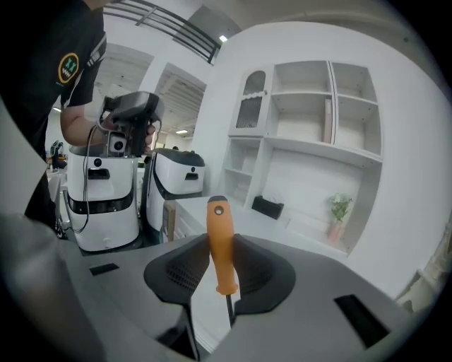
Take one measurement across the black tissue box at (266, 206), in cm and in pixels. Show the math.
Physical size ≈ 19.8 cm
Edge pixels: (253, 202), (280, 212)
Apparent size = √((280 - 253)² + (212 - 202)²) = 29 px
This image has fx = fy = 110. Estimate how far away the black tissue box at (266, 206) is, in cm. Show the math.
Distance from the camera = focal length · physical size / apparent size = 110 · 19.8 / 29 = 75.1 cm
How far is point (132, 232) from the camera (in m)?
0.688
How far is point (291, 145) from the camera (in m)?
0.611
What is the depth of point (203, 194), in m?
1.386
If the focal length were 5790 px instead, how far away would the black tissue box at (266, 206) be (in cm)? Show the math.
Distance from the camera = focal length · physical size / apparent size = 5790 · 19.8 / 29 = 3953.2 cm
